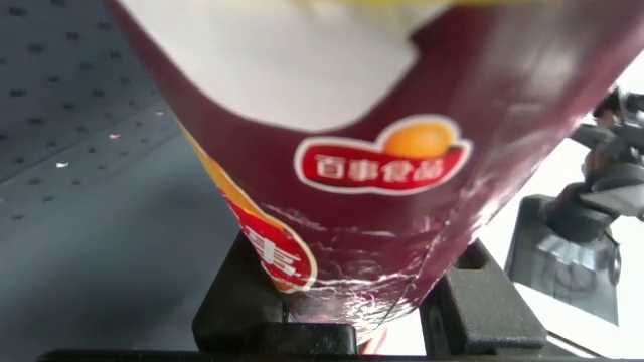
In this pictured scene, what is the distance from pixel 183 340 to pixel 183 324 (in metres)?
0.011

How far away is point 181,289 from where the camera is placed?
25.8cm

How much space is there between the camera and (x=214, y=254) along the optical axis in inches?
11.04

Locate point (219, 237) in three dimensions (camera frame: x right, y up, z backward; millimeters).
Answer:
(-90, -47, -291)

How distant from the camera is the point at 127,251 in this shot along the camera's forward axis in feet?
0.880

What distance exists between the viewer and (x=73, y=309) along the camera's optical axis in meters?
0.235

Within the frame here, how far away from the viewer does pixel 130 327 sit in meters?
0.234

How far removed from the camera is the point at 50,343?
0.219 metres

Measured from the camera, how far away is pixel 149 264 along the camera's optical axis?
0.263 meters

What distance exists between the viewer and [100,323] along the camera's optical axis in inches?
9.16

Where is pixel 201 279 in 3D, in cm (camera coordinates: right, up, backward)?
(-9.7, -7.6, -26.6)

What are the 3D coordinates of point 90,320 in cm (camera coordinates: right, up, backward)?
(-16.5, -9.6, -23.2)

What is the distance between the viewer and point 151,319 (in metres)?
0.240
